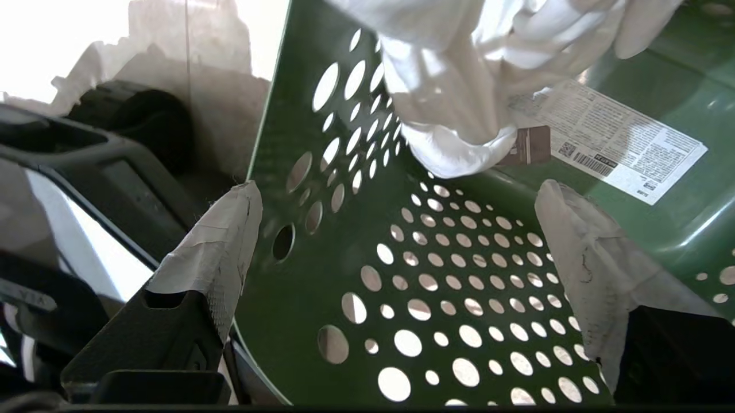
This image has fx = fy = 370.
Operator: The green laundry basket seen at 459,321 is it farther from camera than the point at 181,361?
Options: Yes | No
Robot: Yes
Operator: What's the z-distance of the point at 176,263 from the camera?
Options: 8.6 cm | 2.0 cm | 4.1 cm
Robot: 8.6 cm
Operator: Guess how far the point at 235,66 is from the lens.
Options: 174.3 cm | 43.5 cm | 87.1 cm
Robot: 43.5 cm
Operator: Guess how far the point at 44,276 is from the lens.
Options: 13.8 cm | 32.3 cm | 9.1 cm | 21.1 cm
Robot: 32.3 cm
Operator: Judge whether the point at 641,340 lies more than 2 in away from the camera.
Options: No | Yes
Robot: Yes
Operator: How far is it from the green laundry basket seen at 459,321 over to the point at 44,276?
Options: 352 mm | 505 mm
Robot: 352 mm
